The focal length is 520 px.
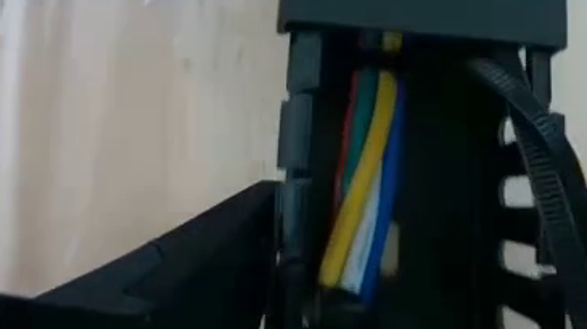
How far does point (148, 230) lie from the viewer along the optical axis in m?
0.13

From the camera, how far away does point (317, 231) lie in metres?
0.10

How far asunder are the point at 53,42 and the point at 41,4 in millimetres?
11

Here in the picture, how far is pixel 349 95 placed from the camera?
0.10m

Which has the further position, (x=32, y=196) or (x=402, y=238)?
(x=32, y=196)

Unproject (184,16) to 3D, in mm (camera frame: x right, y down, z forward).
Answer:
(-28, -38, 136)

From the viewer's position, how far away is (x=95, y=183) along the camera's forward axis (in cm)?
13.3

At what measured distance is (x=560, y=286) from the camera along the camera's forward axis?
0.08 m

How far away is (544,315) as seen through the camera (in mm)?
88

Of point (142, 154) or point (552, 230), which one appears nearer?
point (552, 230)

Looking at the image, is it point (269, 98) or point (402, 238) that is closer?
point (402, 238)

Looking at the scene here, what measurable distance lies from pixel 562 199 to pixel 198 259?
57 millimetres

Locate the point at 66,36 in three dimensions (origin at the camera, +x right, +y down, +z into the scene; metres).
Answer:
(-0.056, -0.032, 0.136)

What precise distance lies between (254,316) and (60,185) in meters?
0.07

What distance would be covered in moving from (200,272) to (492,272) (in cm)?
6.4

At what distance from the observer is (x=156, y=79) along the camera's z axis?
135 millimetres

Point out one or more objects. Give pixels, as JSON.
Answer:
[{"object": "cables", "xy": [367, 174]}]

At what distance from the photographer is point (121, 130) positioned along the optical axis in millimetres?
134
